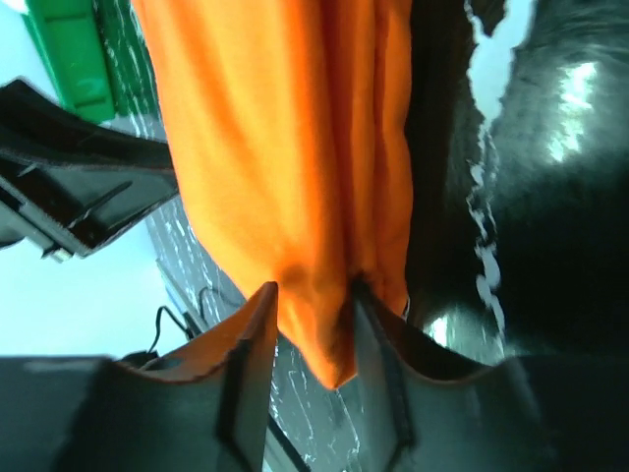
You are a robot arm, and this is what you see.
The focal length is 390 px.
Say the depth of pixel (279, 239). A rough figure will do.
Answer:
140 millimeters.
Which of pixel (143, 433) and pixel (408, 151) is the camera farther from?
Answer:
Pixel (408, 151).
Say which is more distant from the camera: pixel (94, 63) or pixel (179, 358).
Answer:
Pixel (94, 63).
